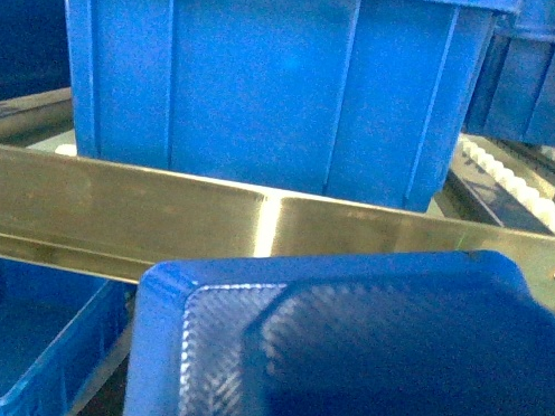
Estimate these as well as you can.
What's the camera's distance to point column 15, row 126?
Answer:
Roughly 456 millimetres
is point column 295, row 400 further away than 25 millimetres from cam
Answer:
Yep
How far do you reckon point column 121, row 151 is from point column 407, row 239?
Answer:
Roughly 237 millimetres
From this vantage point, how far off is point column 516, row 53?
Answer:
Roughly 723 millimetres
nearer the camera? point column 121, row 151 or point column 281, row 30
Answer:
Point column 281, row 30
